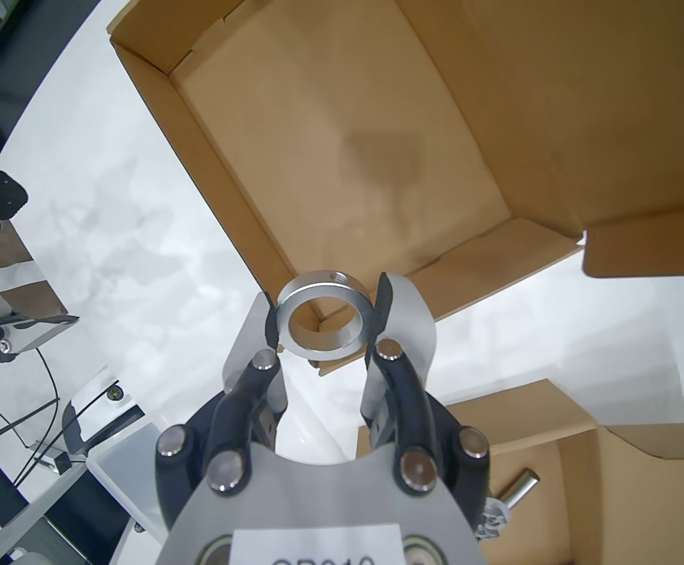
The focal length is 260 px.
Q: What's the as-the-crow-flies distance from the point at (147, 155) to the metal pin at pixel (518, 487)?
a. 0.165 metres
b. 0.306 metres
c. 0.565 metres
d. 0.090 metres
A: c.
Q: If I'm looking through this camera, how far away is the metal pin at pixel (518, 487)?
a. 0.276 metres
b. 0.595 metres
c. 0.128 metres
A: a.
Q: Could you work out the distance between the point at (211, 150) and the point at (108, 159)?
a. 0.396 metres
b. 0.141 metres
c. 0.665 metres
d. 0.236 metres
A: b.
Q: Guess how far the point at (185, 409) is from the lens.
a. 0.229 metres
b. 0.159 metres
c. 0.110 metres
d. 0.331 metres
A: d.
